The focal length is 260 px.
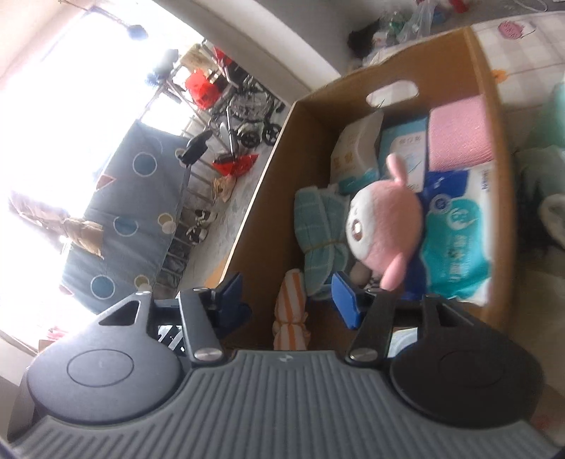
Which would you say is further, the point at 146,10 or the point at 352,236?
the point at 146,10

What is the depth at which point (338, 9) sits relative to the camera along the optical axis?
141.0cm

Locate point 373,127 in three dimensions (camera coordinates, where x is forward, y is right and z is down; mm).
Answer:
(369, 132, -133)

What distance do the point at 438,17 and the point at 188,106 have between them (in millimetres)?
2170

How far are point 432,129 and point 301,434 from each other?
35.4cm

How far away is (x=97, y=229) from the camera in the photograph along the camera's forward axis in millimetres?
1461

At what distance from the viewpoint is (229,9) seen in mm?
1135

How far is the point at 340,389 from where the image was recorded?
45 millimetres

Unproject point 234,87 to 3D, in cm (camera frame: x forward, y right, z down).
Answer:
(173.2, -37.7, -92.8)

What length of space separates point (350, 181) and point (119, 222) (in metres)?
2.25

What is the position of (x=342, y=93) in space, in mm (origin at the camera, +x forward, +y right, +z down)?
(359, 84, -182)

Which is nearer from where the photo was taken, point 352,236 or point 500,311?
point 500,311

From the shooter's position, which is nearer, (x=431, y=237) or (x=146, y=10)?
(x=431, y=237)

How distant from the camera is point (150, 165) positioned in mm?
2128

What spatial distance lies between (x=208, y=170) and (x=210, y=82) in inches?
33.76

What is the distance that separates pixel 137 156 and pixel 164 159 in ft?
0.86

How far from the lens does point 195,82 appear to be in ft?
5.95

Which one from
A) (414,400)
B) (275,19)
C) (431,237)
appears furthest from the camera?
(275,19)

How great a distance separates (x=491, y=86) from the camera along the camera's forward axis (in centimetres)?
15.8

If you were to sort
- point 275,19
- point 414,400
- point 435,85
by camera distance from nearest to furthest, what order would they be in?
point 414,400, point 435,85, point 275,19

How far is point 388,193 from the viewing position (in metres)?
0.25

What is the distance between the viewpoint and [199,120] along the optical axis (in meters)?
2.30

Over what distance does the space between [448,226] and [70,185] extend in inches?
107.25
